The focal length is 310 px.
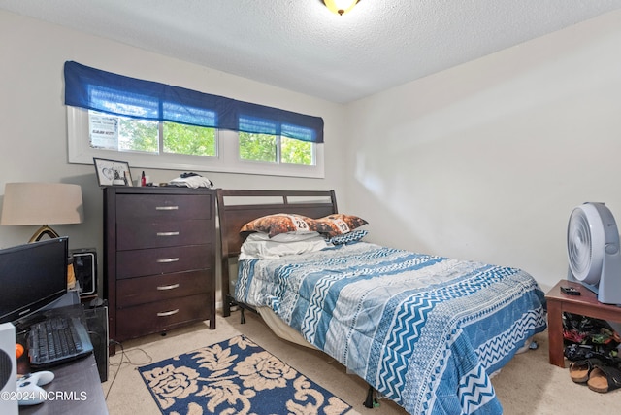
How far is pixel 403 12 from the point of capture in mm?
2150

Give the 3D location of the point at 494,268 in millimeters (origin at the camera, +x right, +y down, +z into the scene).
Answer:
(1359, 452, 2268)

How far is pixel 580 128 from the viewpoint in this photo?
7.72ft

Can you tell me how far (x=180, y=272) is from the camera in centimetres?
246

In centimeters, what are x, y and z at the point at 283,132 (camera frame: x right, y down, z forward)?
(-31, -88, 359)

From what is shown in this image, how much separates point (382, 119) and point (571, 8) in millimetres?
1884

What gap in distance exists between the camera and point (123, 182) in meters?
2.40

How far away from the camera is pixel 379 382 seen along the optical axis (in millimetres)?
1498

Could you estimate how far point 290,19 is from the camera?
2240mm

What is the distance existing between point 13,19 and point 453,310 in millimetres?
3399

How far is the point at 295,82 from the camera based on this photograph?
341cm

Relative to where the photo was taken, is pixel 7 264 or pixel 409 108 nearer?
pixel 7 264

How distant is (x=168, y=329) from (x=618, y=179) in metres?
3.53

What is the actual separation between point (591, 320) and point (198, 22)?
3.57 meters

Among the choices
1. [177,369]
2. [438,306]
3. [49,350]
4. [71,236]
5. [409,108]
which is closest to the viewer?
[49,350]

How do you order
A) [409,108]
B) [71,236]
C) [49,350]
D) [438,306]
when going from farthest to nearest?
1. [409,108]
2. [71,236]
3. [438,306]
4. [49,350]

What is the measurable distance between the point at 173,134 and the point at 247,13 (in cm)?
131

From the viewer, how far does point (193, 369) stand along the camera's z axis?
199 cm

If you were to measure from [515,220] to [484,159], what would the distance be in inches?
24.0

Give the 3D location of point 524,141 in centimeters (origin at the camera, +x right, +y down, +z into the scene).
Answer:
(184, -57, 263)

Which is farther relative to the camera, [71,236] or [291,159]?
[291,159]

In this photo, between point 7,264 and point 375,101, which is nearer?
point 7,264

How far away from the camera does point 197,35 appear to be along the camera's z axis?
2449mm
